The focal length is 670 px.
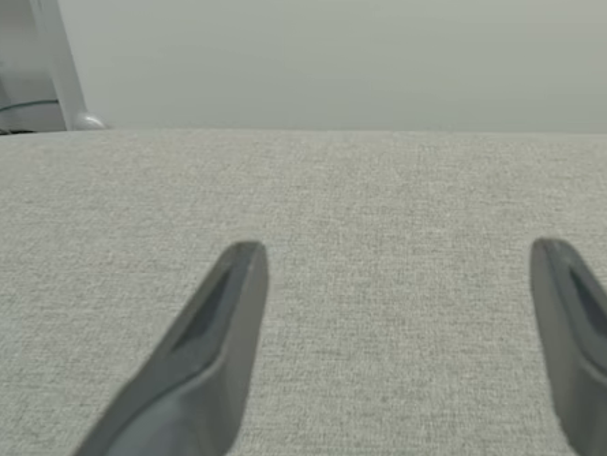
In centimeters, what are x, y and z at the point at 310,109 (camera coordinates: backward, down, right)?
(-66.0, -11.8, 0.8)

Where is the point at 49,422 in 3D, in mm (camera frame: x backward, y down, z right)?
(-235, 66, -85)

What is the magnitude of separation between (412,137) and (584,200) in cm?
11.7

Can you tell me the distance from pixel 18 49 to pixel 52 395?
1.539 m

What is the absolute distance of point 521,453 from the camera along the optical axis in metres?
0.206

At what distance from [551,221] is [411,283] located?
0.270 feet

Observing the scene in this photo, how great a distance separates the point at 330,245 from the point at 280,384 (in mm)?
82

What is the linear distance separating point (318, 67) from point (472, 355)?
1.453 ft

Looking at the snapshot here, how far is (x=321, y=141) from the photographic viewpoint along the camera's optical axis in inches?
15.99

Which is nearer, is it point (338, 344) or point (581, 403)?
point (581, 403)

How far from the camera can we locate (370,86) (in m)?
0.632

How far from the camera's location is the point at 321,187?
1.130 ft

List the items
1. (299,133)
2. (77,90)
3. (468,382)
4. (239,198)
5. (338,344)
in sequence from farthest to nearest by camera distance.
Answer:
(77,90) > (299,133) > (239,198) > (338,344) > (468,382)

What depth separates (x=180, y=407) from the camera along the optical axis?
0.074m

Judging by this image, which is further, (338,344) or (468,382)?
(338,344)

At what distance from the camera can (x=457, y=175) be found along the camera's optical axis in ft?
1.137

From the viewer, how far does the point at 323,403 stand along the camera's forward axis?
0.229 meters

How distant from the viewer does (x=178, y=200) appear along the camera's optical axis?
0.346 m

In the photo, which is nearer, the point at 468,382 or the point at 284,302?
the point at 468,382

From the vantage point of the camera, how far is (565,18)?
21.93 inches

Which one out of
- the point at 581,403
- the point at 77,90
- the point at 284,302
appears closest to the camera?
the point at 581,403

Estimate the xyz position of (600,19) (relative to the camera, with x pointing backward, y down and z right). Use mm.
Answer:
(-551, -182, 259)
